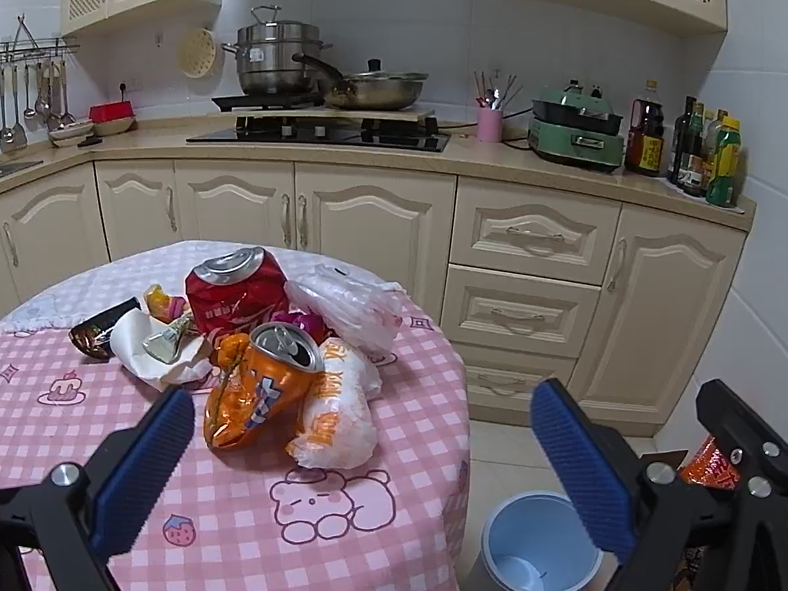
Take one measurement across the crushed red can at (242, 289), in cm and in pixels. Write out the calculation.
True size ≈ 9.3 cm
Edges: (191, 309), (284, 274)
Size in the image = √((284 - 191)² + (309 - 274)²) = 99 px
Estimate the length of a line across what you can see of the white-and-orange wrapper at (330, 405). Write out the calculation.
True size ≈ 4.9 cm
Edges: (306, 397), (373, 421)
Size in the image = √((373 - 306)² + (421 - 397)²) = 71 px
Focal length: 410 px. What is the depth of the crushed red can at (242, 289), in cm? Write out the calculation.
Depth = focal length × true size / size in the image = 410 × 9.3 / 99 = 38.5 cm
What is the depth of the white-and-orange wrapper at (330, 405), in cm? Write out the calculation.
Depth = focal length × true size / size in the image = 410 × 4.9 / 71 = 28.3 cm
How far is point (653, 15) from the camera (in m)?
0.874
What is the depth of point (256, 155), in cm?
103.0
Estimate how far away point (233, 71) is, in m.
1.524
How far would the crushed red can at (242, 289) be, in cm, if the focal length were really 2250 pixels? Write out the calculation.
Depth = focal length × true size / size in the image = 2250 × 9.3 / 99 = 211.4 cm
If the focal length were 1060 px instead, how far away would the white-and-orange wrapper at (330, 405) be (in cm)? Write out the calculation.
Depth = focal length × true size / size in the image = 1060 × 4.9 / 71 = 73.2 cm
